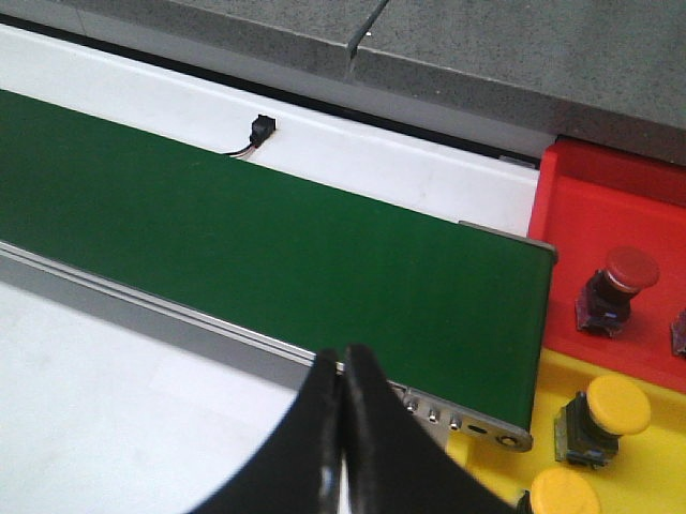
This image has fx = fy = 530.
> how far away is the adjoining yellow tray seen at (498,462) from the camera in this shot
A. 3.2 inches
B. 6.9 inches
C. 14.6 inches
C.
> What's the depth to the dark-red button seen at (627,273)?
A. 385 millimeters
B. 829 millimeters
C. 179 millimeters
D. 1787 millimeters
A.
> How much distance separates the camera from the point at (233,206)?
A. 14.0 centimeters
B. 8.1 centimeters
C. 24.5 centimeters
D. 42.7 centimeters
D.
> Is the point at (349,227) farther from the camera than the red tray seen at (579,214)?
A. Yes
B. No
B.
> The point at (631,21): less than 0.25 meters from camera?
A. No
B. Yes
A.
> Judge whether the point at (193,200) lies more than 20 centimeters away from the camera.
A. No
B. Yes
B.
